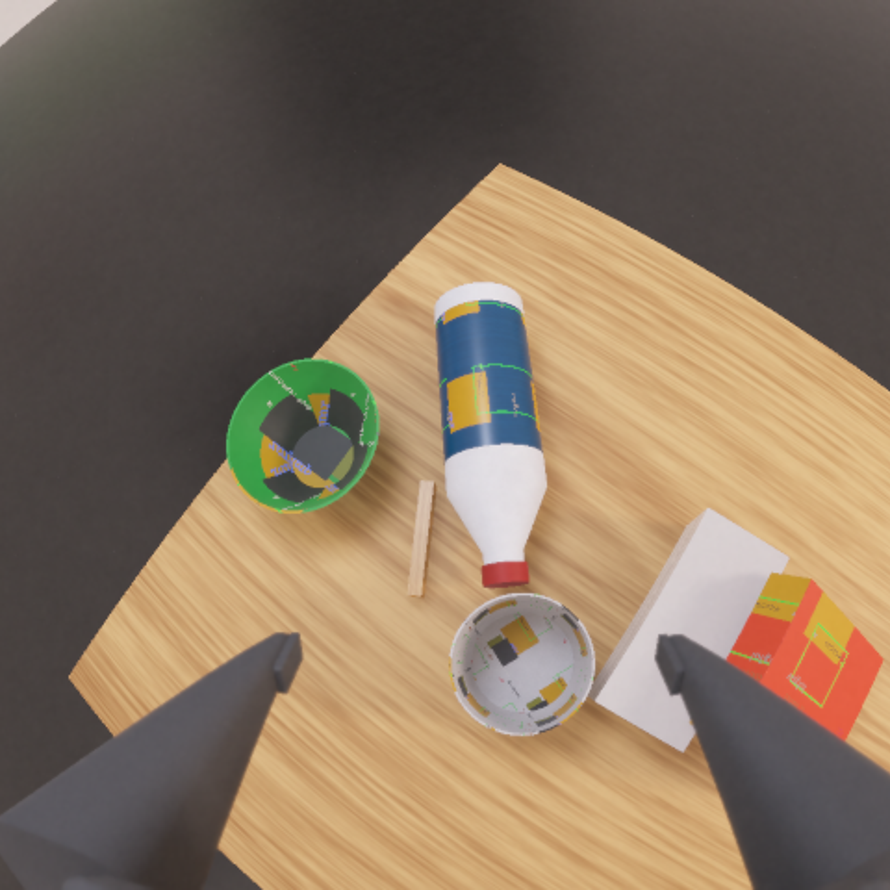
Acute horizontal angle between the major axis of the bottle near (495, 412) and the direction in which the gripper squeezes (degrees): 85
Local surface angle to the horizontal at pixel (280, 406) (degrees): 58
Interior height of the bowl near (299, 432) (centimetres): 5.0
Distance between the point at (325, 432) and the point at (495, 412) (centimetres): 14.9
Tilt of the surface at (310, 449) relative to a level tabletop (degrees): 0
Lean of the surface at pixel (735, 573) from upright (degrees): 90
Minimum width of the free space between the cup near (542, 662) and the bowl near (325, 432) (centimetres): 11.3
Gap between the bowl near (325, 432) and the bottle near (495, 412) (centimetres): 4.2
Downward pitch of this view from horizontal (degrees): 69
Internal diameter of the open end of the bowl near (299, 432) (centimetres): 11.0
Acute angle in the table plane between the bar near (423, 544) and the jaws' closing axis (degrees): 85
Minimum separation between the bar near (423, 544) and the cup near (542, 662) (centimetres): 4.2
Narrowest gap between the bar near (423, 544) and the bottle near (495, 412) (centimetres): 1.5
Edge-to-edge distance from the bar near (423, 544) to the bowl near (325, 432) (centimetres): 4.1
